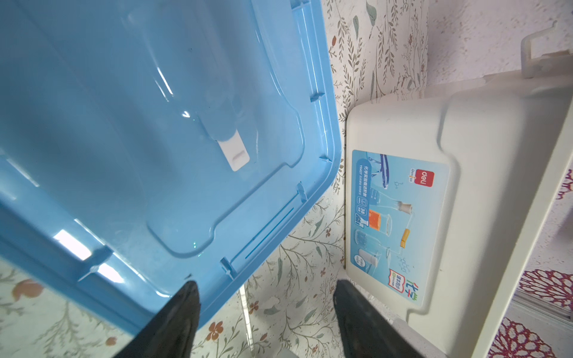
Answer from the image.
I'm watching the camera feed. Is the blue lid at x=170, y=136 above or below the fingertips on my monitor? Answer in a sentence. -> In the frame, the blue lid at x=170, y=136 is above the fingertips.
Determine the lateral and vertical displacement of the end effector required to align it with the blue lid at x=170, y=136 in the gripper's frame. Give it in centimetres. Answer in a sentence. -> The alignment correction needed for the blue lid at x=170, y=136 in the tool frame is 6.2 centimetres left and 5.2 centimetres up.
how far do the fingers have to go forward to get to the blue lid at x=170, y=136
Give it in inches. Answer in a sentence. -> Only counting the approach direction, the blue lid at x=170, y=136 is forward of the fingertip plane by 2.6 inches.
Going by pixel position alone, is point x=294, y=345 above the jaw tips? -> No.
